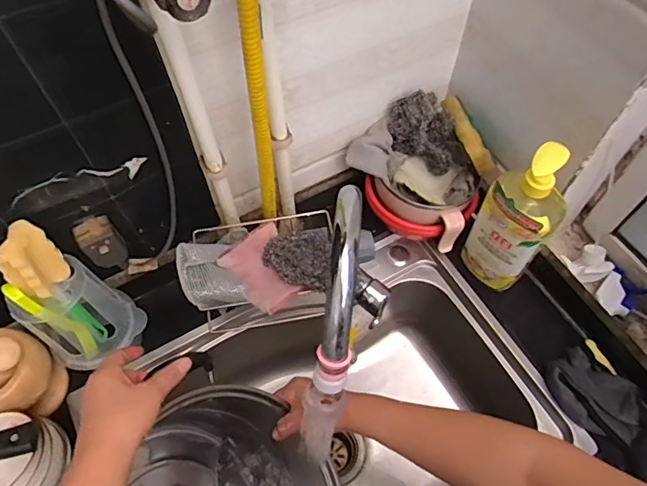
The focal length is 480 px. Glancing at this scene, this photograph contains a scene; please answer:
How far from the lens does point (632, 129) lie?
622 millimetres

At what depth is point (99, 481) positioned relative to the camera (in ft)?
1.077

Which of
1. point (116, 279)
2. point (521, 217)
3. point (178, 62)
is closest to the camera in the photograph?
point (178, 62)

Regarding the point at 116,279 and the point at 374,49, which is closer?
the point at 374,49

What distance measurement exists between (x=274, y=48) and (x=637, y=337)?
66.6 centimetres

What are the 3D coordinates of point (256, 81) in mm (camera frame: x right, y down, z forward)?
(-65, -156, 472)

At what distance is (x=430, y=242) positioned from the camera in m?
0.776

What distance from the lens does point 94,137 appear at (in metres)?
0.513

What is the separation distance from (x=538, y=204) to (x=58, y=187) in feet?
1.822

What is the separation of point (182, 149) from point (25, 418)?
359 mm

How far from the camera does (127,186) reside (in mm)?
578

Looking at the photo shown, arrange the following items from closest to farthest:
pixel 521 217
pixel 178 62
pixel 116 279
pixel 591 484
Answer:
1. pixel 591 484
2. pixel 178 62
3. pixel 521 217
4. pixel 116 279

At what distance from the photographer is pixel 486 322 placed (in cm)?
71.4

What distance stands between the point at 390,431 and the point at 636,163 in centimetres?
50.6

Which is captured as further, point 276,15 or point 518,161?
point 518,161

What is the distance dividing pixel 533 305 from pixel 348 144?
1.278 ft

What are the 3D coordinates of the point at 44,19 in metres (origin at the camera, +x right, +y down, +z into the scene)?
(-0.229, -0.184, 0.407)

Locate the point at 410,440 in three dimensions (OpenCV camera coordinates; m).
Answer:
(0.084, 0.188, 0.462)

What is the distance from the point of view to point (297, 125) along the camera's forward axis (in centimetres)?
66.1

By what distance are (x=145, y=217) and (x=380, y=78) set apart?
373 millimetres

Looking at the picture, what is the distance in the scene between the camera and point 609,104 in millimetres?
530

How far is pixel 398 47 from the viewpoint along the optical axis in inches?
25.40

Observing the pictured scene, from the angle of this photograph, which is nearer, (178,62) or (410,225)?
(178,62)
